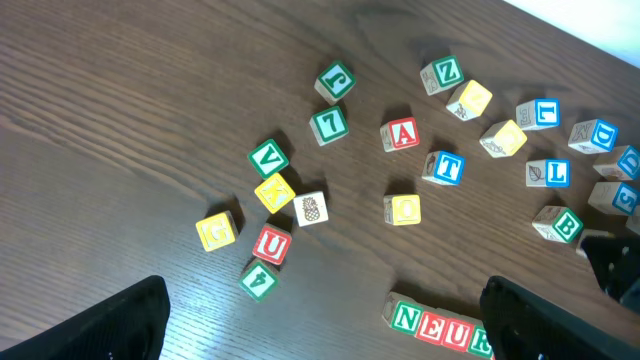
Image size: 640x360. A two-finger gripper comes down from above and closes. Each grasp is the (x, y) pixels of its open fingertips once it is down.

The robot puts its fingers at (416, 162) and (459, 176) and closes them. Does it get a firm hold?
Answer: Yes

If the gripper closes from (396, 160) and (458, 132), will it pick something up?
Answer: No

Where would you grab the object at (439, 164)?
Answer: [[432, 193], [444, 146]]

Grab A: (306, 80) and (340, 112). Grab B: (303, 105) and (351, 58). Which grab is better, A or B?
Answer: B

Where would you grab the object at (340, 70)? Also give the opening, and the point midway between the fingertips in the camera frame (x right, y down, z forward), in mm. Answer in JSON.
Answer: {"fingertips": [[316, 69], [349, 106]], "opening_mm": 53, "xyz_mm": [12, -100, 353]}

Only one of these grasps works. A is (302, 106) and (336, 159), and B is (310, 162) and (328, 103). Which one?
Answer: A

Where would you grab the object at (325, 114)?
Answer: [[305, 138], [349, 120]]

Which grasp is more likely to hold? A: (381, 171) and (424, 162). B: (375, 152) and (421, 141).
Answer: B

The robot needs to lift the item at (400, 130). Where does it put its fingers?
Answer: [[373, 163], [424, 118]]

